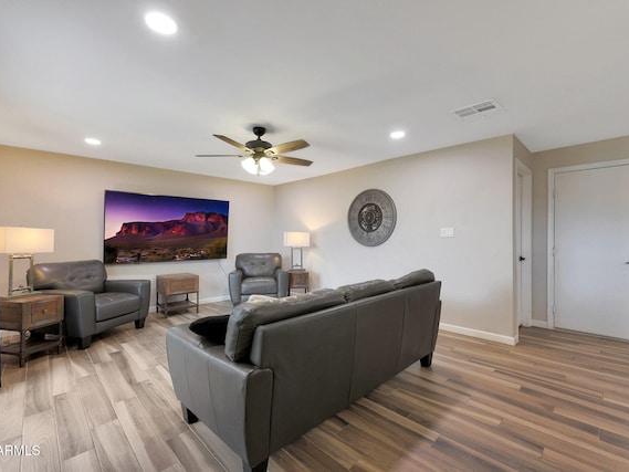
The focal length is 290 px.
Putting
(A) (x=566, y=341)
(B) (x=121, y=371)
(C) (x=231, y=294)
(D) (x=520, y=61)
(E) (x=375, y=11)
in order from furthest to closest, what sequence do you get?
(C) (x=231, y=294) > (A) (x=566, y=341) > (B) (x=121, y=371) > (D) (x=520, y=61) > (E) (x=375, y=11)

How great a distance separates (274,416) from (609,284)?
428 cm

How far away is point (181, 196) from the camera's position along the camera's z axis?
5.05 metres

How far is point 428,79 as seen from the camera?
2129 millimetres

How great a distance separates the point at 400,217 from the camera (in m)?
4.20

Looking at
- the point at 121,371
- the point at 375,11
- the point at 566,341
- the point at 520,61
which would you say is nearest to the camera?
the point at 375,11

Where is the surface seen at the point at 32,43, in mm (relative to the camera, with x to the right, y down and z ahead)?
(-1710, -1166, 1746)

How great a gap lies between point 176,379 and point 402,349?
5.51 feet

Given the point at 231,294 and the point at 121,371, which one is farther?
the point at 231,294

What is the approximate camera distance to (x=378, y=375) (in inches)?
83.8

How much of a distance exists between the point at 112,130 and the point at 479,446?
167 inches

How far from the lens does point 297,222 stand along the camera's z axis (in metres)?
5.80

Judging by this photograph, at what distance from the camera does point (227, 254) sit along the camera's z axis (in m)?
5.57

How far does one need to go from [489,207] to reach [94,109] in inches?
166

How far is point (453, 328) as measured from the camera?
371 cm

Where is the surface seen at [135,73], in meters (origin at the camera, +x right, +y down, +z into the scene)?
(-1.28, -1.16, 2.06)

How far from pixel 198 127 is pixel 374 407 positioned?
10.1 ft

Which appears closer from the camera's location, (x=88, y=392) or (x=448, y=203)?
(x=88, y=392)

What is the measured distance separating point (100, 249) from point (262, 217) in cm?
288

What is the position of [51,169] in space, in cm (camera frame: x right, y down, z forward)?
(-361, -91, 395)

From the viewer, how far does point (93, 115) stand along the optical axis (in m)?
2.76

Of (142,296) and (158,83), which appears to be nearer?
(158,83)

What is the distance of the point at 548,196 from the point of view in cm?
388
